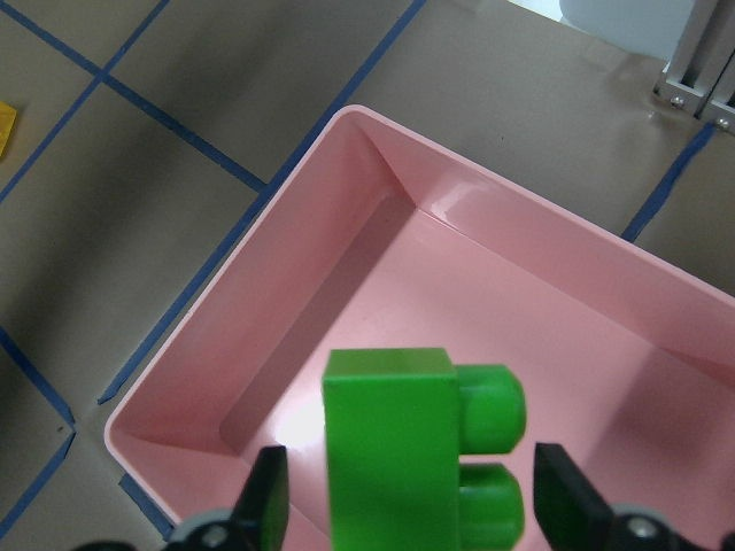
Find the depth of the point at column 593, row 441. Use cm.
That's 32.3 centimeters.
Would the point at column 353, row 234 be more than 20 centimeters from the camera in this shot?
Yes.
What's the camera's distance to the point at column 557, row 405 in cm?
The point at column 557, row 405 sits about 33.3 centimeters away.
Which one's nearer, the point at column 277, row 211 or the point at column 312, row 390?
The point at column 277, row 211 is closest.
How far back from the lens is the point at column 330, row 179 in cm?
Around 34.0 centimeters.
